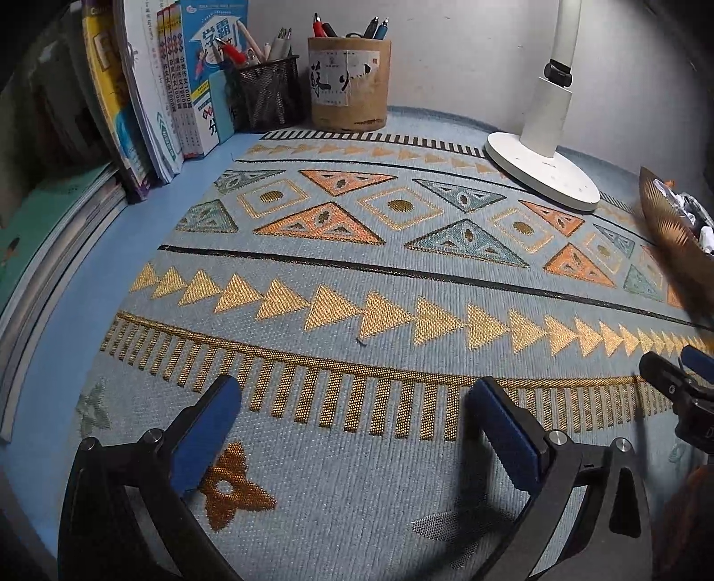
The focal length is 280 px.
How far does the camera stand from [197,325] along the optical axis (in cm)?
13.1

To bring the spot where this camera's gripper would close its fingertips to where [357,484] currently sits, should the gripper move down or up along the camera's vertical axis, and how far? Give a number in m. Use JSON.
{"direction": "down", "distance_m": 0.038}

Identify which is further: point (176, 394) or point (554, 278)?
point (554, 278)

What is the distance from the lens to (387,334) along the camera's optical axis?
5.09 inches

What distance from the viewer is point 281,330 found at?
13.0 centimetres

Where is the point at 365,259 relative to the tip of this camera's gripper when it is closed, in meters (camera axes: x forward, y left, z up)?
(0.027, -0.007, 0.057)

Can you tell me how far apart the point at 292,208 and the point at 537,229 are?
0.192 m

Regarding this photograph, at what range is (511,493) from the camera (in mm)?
81

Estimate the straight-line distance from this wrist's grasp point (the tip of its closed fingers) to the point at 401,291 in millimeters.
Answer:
48

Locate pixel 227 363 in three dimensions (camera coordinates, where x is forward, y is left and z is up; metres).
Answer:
(0.119, 0.061, -0.031)

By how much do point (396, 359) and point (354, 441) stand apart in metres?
0.041

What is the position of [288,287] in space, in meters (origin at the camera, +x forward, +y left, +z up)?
(0.145, 0.035, 0.006)

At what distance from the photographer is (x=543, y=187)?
203mm

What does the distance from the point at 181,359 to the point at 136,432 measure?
1.92 inches

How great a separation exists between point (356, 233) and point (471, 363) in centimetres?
10.3

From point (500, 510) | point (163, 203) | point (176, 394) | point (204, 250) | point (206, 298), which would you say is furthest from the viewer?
point (163, 203)

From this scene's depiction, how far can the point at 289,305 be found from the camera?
0.139m

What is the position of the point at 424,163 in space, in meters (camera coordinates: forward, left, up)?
(0.232, -0.066, 0.127)

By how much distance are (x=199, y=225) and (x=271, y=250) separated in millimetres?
73

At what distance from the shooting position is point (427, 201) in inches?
7.63

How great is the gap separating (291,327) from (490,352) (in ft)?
0.325

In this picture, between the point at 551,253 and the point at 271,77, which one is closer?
the point at 551,253

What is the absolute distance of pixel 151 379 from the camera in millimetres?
110

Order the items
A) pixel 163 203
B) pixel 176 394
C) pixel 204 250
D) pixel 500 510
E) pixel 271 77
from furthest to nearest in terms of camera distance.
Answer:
pixel 271 77 > pixel 163 203 > pixel 204 250 > pixel 176 394 > pixel 500 510

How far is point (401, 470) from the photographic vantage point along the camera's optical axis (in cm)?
9.2

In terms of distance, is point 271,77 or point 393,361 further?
point 271,77

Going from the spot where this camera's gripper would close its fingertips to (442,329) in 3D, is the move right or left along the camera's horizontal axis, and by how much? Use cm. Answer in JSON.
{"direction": "right", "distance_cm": 4.4}
